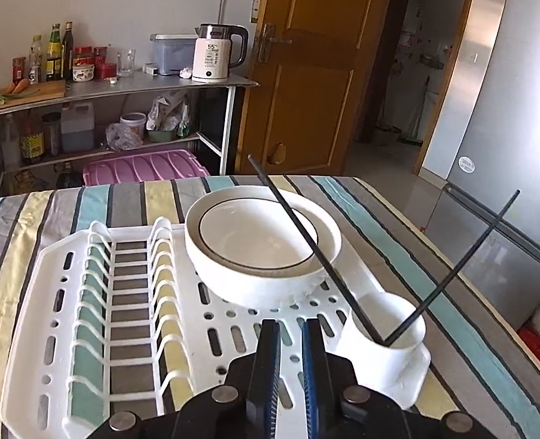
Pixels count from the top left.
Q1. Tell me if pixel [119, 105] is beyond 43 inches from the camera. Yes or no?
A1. Yes

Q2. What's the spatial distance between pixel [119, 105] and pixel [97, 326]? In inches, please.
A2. 57.0 inches

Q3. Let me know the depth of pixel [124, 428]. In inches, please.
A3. 2.5 inches

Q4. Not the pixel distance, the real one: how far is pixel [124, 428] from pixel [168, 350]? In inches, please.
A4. 8.6 inches

